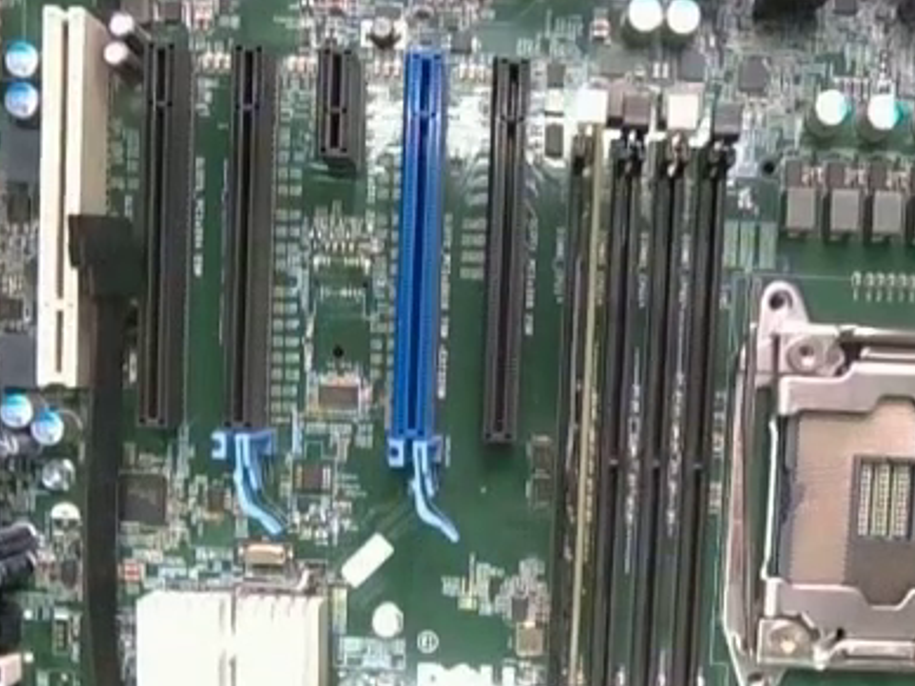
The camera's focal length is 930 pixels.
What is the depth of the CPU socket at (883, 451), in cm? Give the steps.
True size ≈ 8.4 cm
Endpoints: (875, 670), (888, 331)
Apparent size = √((888 − 875)² + (670 − 331)²) = 339 px
Distance from the camera = focal length × true size / apparent size = 930 × 8.4 / 339 = 23.0 cm
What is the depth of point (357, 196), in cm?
22.5
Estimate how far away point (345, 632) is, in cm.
23.1
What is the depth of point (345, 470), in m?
0.23
